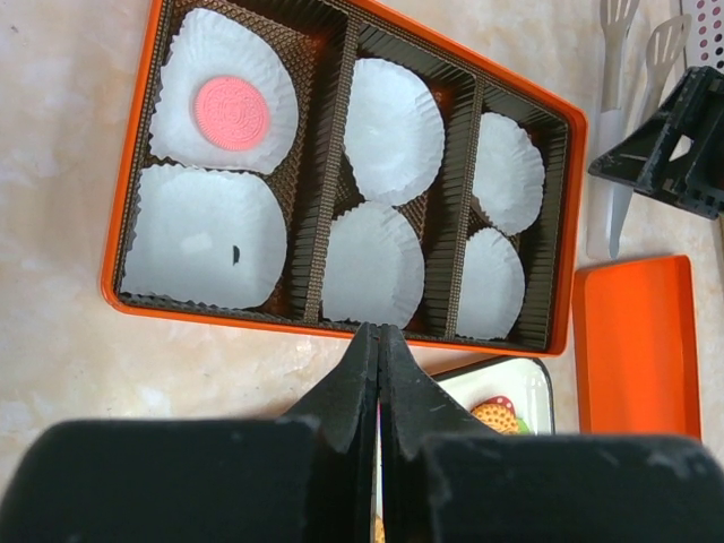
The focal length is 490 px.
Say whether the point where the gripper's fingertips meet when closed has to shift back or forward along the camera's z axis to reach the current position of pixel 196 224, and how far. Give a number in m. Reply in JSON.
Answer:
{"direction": "forward", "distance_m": 0.144}

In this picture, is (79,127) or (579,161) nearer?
(79,127)

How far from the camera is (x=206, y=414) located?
298mm

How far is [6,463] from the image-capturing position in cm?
24.9

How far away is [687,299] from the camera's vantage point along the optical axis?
560mm

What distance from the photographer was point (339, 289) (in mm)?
337

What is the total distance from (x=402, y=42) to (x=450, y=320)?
0.188 metres

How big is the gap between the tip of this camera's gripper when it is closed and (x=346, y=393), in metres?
0.058

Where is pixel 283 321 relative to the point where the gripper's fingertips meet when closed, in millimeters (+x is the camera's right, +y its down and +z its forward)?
(-48, 8, 121)

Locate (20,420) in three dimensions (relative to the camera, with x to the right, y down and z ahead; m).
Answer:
(-0.173, 0.076, 0.252)

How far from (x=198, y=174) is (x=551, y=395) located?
0.342 m

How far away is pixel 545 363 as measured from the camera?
44.8cm

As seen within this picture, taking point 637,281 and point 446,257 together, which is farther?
point 637,281

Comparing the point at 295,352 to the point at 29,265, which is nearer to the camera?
the point at 29,265

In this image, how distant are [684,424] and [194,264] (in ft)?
1.954

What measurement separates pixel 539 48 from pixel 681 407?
0.448m

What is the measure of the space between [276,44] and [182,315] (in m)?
0.184

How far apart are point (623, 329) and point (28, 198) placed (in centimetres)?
52.3

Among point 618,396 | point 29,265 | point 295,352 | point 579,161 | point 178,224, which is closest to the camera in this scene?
point 29,265

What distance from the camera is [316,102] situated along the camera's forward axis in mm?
312

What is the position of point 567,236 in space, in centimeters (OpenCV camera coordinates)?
(16.5, -2.8, 38.7)

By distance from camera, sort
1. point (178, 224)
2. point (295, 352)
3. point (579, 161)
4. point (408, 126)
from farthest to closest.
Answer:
point (579, 161) > point (408, 126) > point (295, 352) > point (178, 224)

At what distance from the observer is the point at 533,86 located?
1.174 feet

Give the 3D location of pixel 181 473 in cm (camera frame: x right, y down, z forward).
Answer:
(-1.2, 1.3, 3.2)

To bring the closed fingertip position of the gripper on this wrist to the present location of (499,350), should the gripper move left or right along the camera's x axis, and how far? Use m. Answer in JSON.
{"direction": "right", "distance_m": 0.092}

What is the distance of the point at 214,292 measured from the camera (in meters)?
0.299

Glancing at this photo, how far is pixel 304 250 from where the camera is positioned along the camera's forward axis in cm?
29.5
